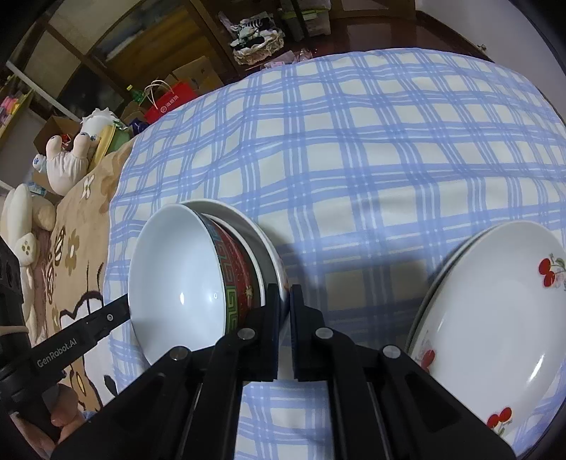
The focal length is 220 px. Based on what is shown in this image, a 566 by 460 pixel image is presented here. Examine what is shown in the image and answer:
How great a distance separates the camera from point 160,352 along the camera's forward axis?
0.421ft

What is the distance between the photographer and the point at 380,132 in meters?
0.18

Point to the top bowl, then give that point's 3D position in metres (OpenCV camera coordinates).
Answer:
(176, 283), at (-0.085, 0.039, 0.156)

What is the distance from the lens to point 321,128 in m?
0.20

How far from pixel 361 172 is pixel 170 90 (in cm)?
92.7

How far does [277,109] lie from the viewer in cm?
21.9

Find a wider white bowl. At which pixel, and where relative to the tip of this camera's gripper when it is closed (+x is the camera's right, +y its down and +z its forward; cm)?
(263, 245), offset (-1.3, -3.1, -0.2)

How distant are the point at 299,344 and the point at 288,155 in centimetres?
16.0

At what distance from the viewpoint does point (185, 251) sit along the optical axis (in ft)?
0.50

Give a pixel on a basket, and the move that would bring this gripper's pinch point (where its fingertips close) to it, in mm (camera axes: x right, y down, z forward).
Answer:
(257,49), offset (-118, -914, 617)

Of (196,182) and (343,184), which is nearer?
(343,184)

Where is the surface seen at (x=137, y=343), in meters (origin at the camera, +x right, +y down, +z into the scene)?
(-0.183, 0.137, 0.205)

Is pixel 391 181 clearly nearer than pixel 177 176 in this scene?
Yes

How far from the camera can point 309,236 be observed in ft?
0.55

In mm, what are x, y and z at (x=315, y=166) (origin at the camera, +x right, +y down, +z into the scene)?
(28, -57, 175)

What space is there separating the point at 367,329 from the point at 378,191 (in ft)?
0.34

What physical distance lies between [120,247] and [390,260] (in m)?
0.33

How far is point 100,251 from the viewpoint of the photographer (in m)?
0.28

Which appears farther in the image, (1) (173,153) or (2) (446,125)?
(1) (173,153)

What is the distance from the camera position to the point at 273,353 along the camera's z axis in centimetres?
7.1
